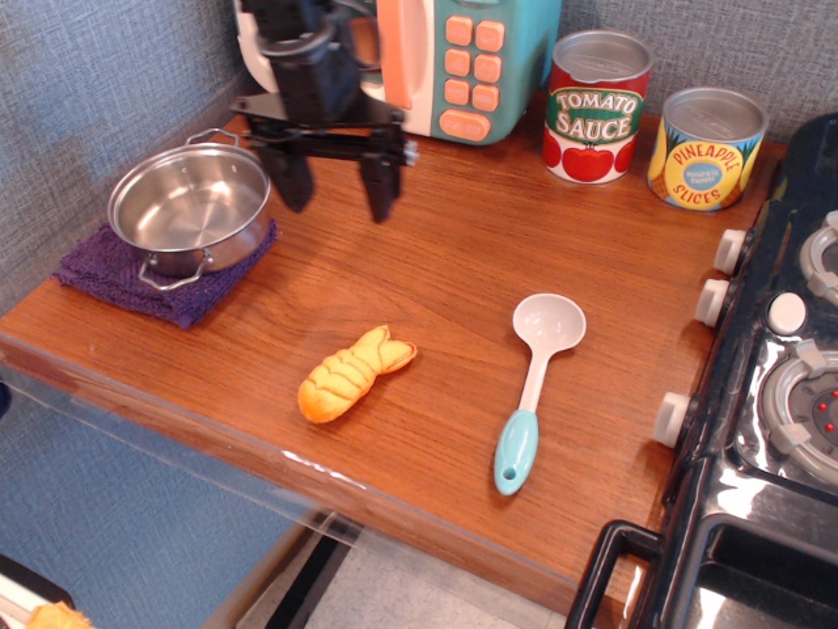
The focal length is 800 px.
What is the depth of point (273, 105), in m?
0.434
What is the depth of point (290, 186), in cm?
46.1
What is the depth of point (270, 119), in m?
0.429
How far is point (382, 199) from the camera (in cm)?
44.0
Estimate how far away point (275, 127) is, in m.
0.445
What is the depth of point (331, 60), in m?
0.403
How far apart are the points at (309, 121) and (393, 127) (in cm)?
4.5
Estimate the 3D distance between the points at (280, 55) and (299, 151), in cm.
7.3
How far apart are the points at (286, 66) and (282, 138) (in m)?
0.055
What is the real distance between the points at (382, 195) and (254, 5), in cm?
11.7
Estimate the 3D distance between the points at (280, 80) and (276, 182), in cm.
7.0
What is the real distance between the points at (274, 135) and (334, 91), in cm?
5.3
